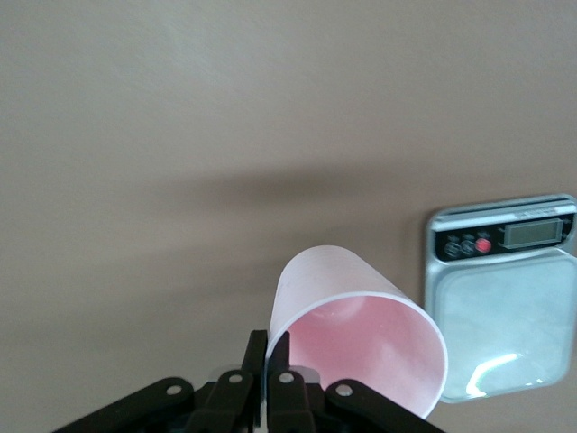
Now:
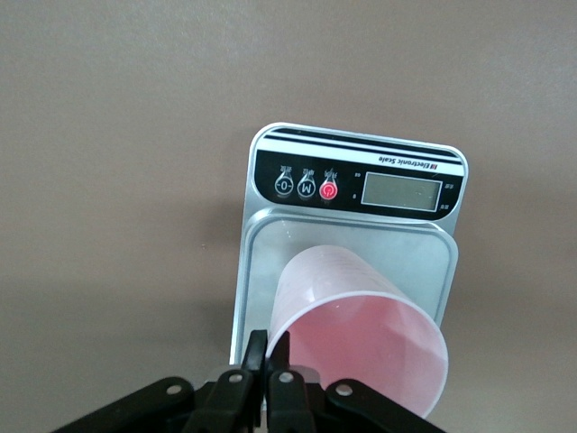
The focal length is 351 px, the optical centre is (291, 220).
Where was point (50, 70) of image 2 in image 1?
[283, 210]
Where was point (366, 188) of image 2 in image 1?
[508, 237]
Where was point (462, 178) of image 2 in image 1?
[573, 213]
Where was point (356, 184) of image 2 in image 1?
[501, 236]
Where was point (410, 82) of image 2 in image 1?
[523, 153]
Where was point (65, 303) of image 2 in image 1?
hidden
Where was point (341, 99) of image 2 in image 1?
[476, 177]
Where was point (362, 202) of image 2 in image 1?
[507, 247]
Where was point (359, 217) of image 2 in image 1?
[506, 258]
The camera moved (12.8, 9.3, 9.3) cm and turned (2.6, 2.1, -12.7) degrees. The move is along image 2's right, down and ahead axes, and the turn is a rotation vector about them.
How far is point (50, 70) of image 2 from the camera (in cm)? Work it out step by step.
Match in image 1: (283, 210)
Lens distortion: small
Without the rotation = (283, 210) rotated by (-2.6, -2.1, 12.7) degrees = (271, 223)
Parallax in x = 271 - 50 = 221 px
Pixels from centre = 271 - 291 = -20 px
Depth = (focal length * move right - pixels from centre * move ahead) / parallax = (351 * 12.8 - (-20) * 9.3) / 221 = (4492.8 - (-186)) / 221 = 4678.8 / 221 = 21.2 cm
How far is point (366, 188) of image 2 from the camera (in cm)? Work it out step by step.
Match in image 1: (508, 237)
Lens distortion: small
Without the rotation = (508, 237) rotated by (-2.6, -2.1, 12.7) degrees = (481, 298)
Parallax in x = 481 - 366 = 115 px
Pixels from centre = 481 - 291 = 190 px
Depth = (focal length * move right - pixels from centre * move ahead) / parallax = (351 * 12.8 - 190 * 9.3) / 115 = (4492.8 - 1767) / 115 = 2725.8 / 115 = 23.7 cm
